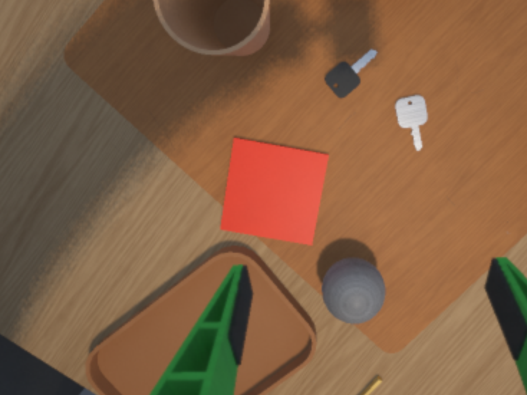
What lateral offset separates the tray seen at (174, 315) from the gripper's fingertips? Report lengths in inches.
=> 6.5 inches left
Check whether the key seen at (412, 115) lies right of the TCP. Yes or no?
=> yes
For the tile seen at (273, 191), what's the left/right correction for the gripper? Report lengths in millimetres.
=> 63 millimetres left
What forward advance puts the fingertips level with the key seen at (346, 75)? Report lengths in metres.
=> 0.258 metres
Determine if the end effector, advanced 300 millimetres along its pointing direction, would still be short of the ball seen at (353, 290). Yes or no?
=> no
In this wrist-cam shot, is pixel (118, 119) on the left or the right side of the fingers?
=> left
